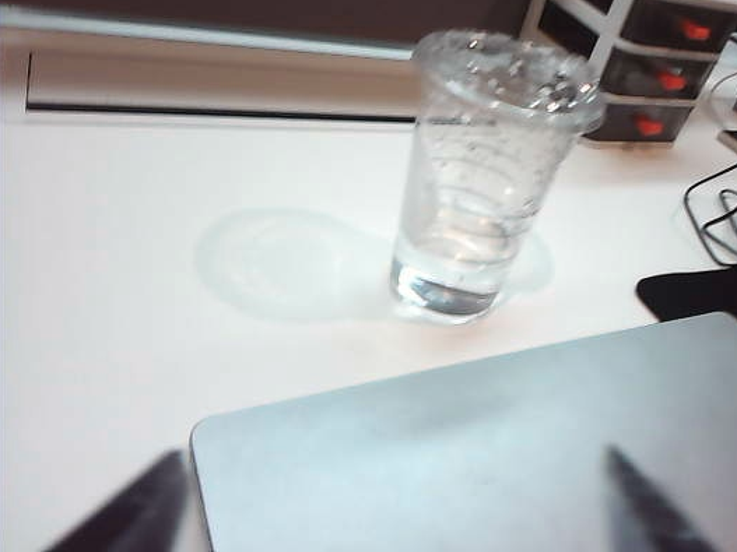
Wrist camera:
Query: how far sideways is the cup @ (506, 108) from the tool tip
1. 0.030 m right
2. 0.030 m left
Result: 1.
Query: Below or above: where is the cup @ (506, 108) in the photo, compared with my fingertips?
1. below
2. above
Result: 2.
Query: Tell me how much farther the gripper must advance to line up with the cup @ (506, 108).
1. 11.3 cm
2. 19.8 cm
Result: 2.
